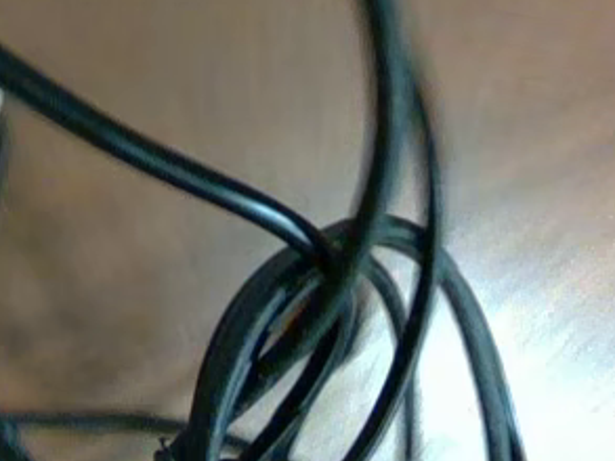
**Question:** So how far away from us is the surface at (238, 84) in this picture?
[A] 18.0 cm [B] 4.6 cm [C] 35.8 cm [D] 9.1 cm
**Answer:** [A]

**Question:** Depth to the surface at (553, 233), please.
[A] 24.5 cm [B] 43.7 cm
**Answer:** [A]

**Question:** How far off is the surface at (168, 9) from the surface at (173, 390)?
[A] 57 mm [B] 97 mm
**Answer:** [B]

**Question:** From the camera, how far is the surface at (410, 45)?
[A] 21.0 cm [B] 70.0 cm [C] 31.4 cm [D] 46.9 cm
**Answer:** [A]

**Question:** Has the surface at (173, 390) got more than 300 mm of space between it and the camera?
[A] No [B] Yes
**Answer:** [A]

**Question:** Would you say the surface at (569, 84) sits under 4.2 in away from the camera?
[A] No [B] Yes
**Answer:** [A]

